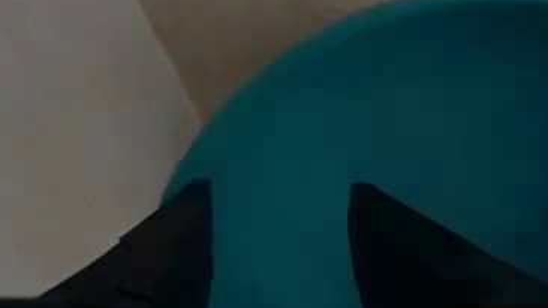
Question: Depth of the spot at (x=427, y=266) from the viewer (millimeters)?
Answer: 72

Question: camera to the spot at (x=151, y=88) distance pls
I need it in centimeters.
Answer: 16.3

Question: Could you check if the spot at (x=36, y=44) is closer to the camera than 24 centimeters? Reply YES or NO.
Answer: YES.

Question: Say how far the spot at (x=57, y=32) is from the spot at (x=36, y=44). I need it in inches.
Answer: 0.3

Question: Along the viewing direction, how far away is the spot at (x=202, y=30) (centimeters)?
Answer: 15.8

